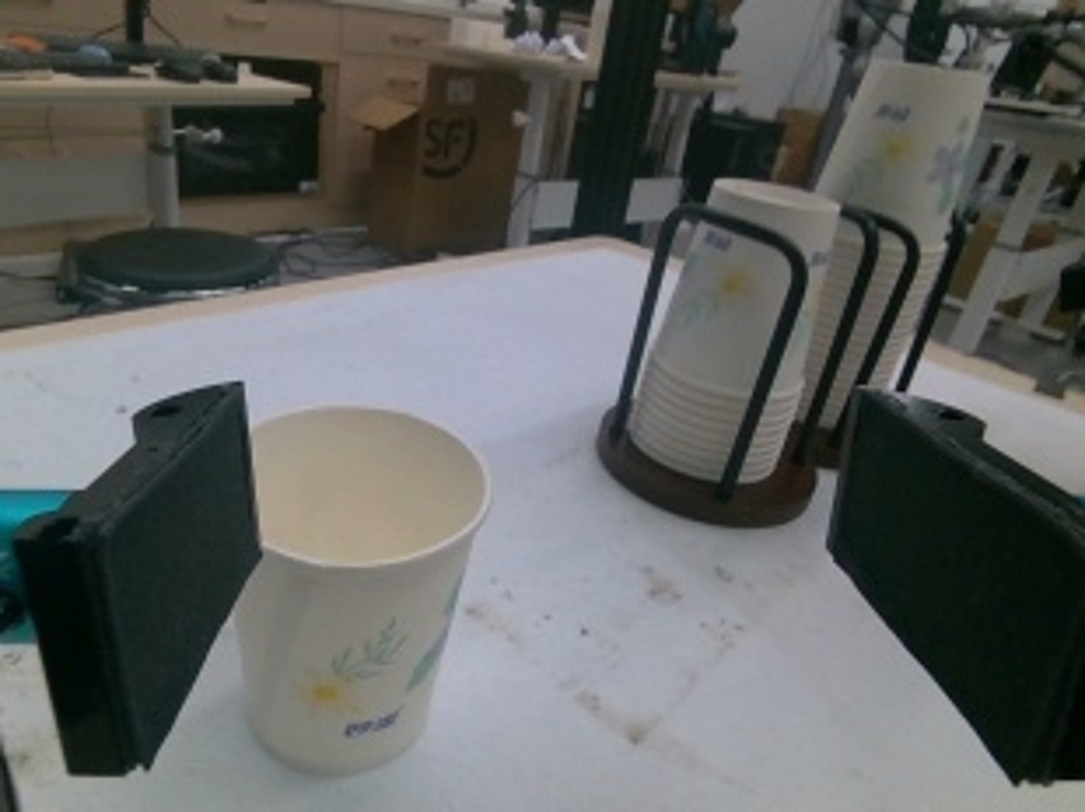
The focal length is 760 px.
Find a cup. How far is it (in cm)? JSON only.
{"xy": [365, 579], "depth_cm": 16.9}
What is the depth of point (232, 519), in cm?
9.4
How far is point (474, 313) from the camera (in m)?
0.543
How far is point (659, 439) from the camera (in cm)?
35.4
